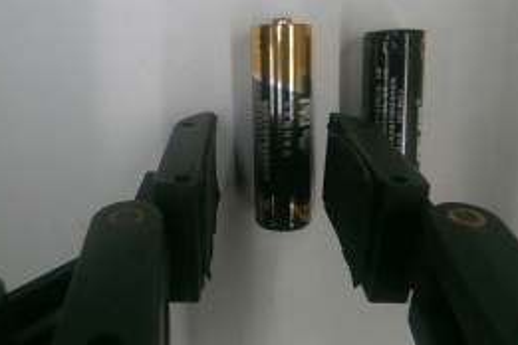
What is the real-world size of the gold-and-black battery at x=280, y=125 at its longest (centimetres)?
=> about 4.5 centimetres
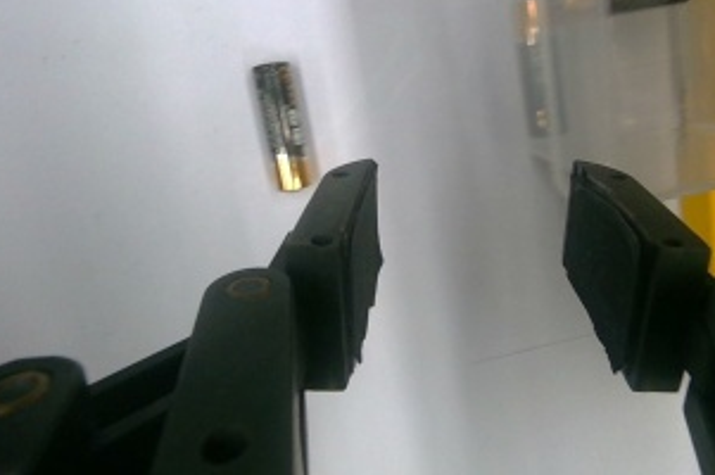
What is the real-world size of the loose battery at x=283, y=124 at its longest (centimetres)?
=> about 4.9 centimetres
